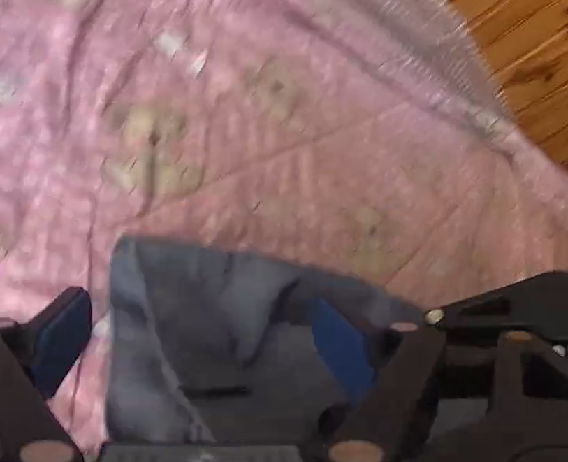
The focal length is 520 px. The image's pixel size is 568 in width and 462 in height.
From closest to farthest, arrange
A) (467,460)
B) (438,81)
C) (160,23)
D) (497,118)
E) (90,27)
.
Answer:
(467,460) → (90,27) → (160,23) → (438,81) → (497,118)

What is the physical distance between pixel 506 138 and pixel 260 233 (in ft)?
1.422

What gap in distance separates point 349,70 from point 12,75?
0.934 ft

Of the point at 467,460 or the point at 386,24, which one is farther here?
the point at 386,24

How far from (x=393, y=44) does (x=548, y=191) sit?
0.384m

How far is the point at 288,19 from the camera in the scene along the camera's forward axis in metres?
0.391

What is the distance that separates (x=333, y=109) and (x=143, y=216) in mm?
204

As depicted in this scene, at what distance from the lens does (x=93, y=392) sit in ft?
0.668

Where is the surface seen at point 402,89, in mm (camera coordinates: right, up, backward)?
(114, 130, -467)

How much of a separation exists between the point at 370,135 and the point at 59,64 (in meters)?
0.264

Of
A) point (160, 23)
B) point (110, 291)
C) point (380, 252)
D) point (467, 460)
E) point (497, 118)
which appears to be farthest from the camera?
point (497, 118)

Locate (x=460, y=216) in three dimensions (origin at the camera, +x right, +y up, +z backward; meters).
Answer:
(0.174, 0.011, -0.488)

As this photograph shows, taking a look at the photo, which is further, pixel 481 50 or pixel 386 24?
pixel 481 50

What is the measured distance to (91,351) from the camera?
0.210 metres

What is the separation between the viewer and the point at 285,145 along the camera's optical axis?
0.346 meters

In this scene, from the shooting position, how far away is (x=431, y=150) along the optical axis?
1.618 feet

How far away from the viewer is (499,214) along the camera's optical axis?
56.3cm

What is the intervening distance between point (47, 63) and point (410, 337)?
229mm

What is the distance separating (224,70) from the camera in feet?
1.085

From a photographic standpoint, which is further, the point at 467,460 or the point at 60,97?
the point at 60,97

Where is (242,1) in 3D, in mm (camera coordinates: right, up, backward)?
(-28, 173, -364)

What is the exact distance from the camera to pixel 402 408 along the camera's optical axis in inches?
2.90

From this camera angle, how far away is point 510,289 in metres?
0.235
